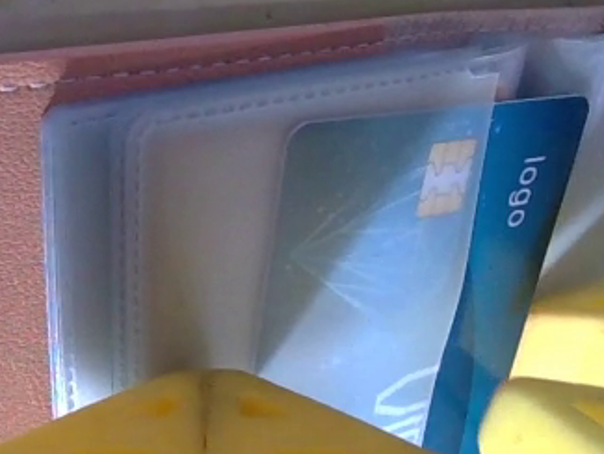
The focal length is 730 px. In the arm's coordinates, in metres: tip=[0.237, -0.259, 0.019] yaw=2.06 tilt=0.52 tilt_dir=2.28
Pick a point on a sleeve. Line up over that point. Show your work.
Sleeve: pixel (383, 248)
Where the gripper would land: (205, 363)
Offset right in the picture ≈ 0.026 m
Offset up in the picture ≈ 0.011 m
Picture right, in the arm's axes = (cos(yaw), sin(yaw)) = (cos(2.06), sin(2.06)) = (-0.470, 0.883)
Picture up, in the arm's axes = (-sin(yaw), cos(yaw)) = (-0.883, -0.470)
Move = offset right × picture right + offset up × picture up = 0.026 × (-0.470, 0.883) + 0.011 × (-0.883, -0.470) = (-0.022, 0.018) m
Target = tip + move = (0.237, -0.259) + (-0.022, 0.018) = (0.215, -0.241) m
Distance to move = √((-0.022)² + 0.018²) = 0.028 m
Lined up before the move (within 0.02 m)? 0.028 ≥ 0.02, so no
